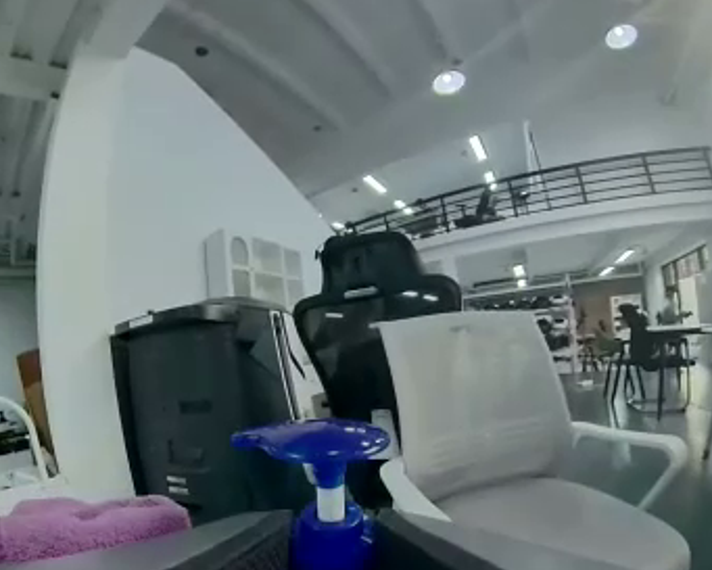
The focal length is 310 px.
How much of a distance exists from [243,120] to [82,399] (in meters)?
5.850

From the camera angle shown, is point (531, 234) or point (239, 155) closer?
point (239, 155)

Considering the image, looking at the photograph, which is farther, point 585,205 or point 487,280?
point 487,280

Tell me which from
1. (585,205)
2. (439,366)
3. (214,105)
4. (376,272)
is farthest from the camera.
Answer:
(585,205)

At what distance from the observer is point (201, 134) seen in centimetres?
269.3

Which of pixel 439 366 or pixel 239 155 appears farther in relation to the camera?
pixel 239 155

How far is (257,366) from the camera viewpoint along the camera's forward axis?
3.373 feet

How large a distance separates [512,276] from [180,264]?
5998 millimetres

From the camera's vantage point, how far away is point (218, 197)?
2.727 meters

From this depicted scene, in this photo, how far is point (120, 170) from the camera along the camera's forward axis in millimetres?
1896

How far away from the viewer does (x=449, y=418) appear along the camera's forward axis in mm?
659

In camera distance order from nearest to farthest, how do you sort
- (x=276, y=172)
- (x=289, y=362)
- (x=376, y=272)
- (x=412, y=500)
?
(x=412, y=500)
(x=376, y=272)
(x=289, y=362)
(x=276, y=172)

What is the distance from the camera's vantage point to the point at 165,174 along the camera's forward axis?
89.20 inches

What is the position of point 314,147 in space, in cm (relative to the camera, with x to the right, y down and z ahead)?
(-83.1, -289.5, 653.5)

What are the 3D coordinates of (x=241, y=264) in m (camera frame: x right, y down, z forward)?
(-0.932, -0.191, 2.516)

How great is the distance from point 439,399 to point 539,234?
546.9 cm

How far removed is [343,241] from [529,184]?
18.912ft

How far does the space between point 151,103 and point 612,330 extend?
8110 millimetres

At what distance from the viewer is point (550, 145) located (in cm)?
529.8

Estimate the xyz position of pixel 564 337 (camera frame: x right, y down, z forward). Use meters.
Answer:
(3.763, 0.790, 5.126)

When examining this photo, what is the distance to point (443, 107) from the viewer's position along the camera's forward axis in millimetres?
5835

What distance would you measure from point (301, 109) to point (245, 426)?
654.6cm

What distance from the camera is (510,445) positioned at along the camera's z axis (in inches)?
26.11
